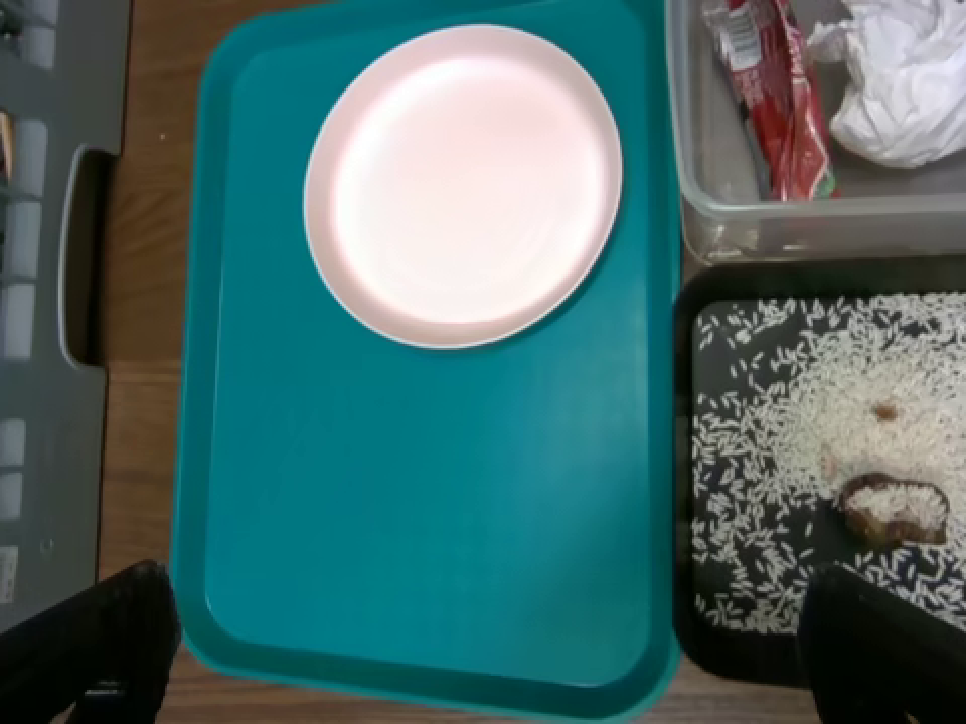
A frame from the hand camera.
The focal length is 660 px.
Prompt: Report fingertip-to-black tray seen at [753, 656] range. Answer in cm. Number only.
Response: 27.7

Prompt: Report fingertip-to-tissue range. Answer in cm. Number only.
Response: 30.7

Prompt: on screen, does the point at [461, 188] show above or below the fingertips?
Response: above

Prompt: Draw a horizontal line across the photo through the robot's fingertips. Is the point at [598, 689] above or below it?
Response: below

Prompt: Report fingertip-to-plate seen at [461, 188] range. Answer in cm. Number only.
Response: 31.7

